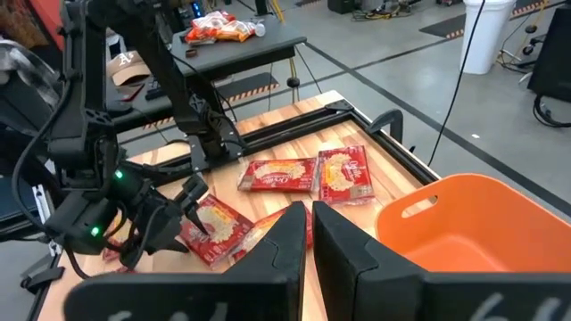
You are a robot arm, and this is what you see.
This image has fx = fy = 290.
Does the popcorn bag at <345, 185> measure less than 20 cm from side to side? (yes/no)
yes

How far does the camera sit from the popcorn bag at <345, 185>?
57.4 cm from the camera.

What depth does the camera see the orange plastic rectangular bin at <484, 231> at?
I'd say 40.8 cm.

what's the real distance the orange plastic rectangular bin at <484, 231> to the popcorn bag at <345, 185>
Somewhere around 23.8 cm.

